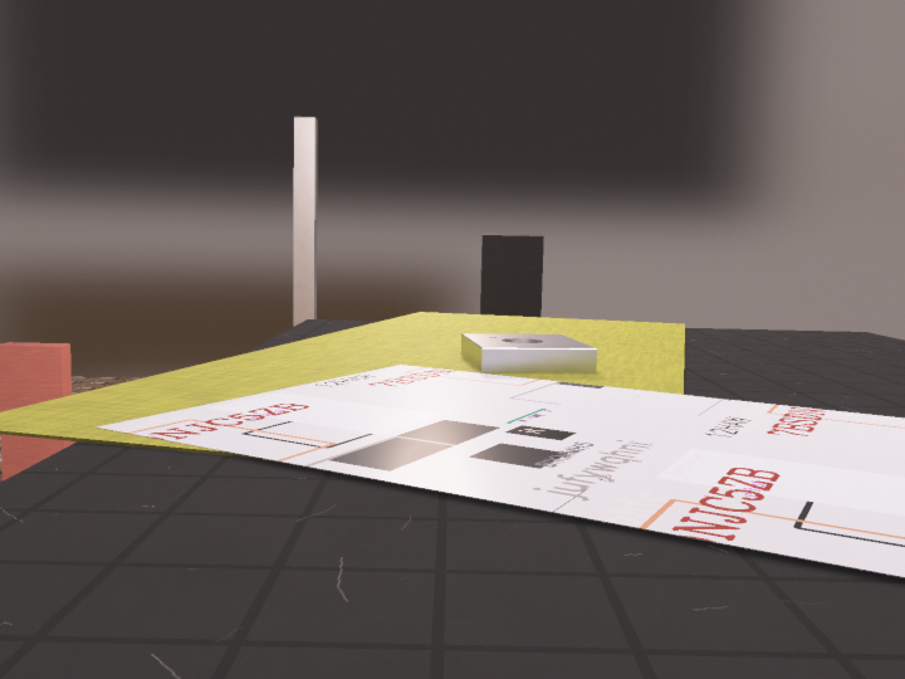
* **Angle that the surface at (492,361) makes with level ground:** 90°
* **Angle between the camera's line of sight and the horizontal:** 6°
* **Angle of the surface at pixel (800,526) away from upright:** 90°
